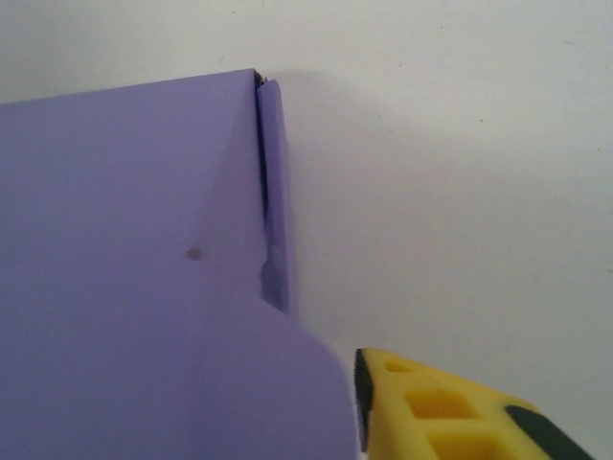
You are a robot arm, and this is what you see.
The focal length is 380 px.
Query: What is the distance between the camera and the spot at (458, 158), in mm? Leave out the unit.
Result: 162
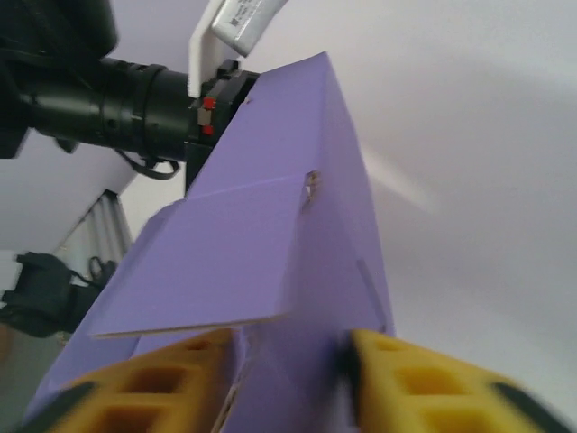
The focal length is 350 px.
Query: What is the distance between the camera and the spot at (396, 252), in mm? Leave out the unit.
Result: 315
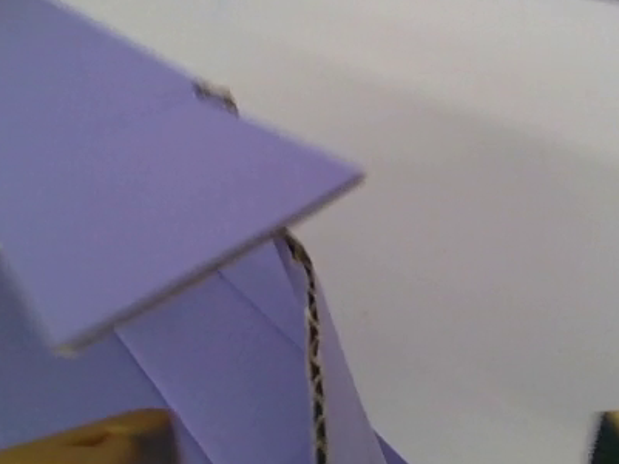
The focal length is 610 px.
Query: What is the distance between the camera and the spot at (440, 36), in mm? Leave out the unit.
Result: 476
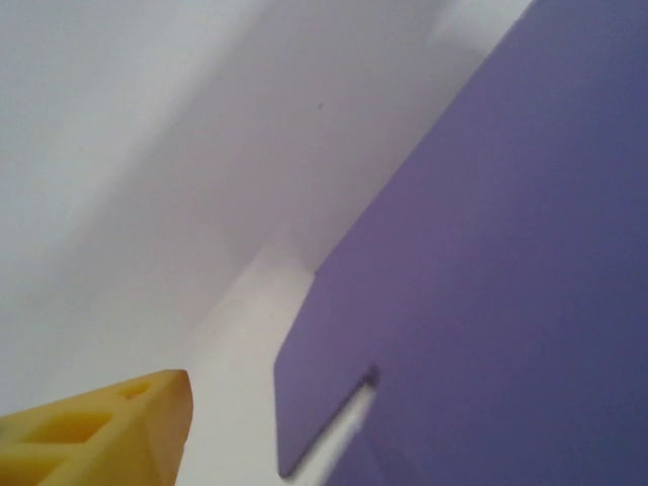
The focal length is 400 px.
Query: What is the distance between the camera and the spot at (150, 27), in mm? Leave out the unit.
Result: 212
